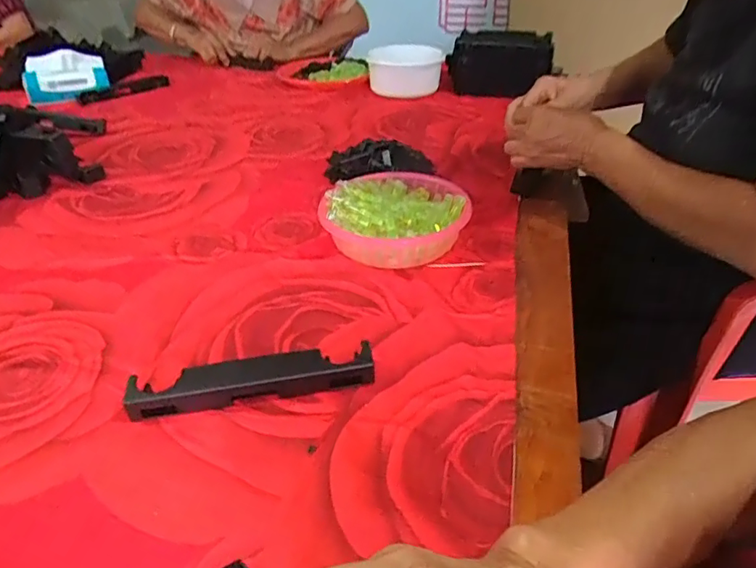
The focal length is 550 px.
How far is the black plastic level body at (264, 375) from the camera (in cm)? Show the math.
Edge pixels: (123, 400), (373, 361)
Physical size ≈ 20.6 cm
Size in pixels = sqrt((373 - 123)^2 + (400 - 361)^2) = 253 px
Depth = focal length * physical size / size in pixels = 550 * 20.6 / 253 = 44.8 cm
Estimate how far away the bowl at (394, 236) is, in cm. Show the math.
Edge pixels: (317, 214), (471, 214)
Physical size ≈ 17.8 cm
Size in pixels = 471 - 317 = 154 px
Depth = focal length * physical size / size in pixels = 550 * 17.8 / 154 = 63.6 cm
